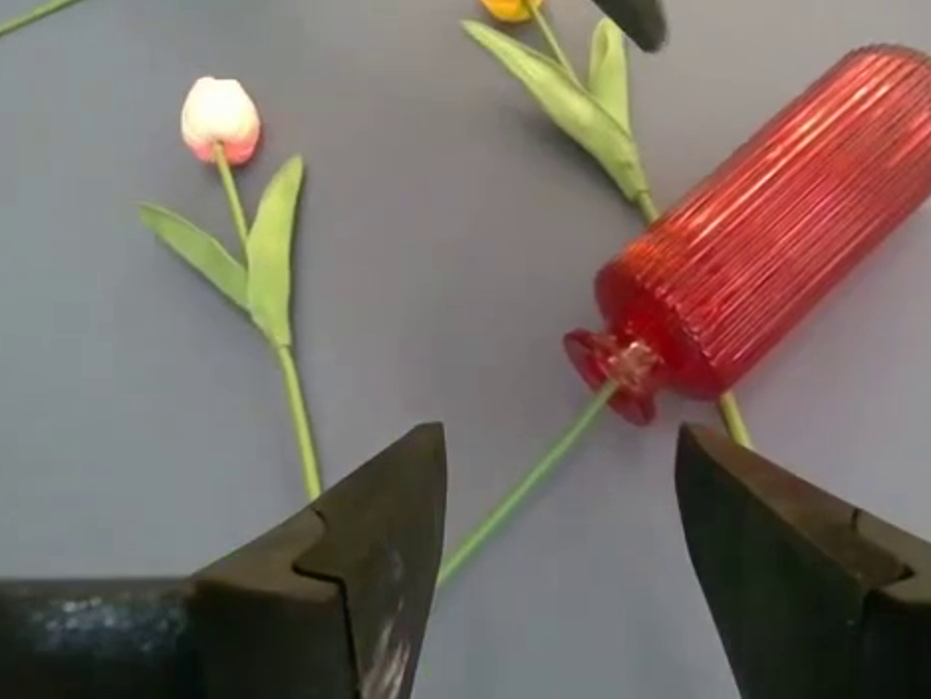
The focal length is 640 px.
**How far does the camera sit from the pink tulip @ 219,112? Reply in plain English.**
By my estimate, the pink tulip @ 219,112 is 0.29 m from the camera.

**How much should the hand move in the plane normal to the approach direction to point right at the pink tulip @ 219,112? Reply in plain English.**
The end effector points straight at the pink tulip @ 219,112 after shifting 0.14 m to the left and 0.05 m up.

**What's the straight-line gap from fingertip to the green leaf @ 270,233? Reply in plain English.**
The gap from the gripper tips to the green leaf @ 270,233 is around 0.20 m.

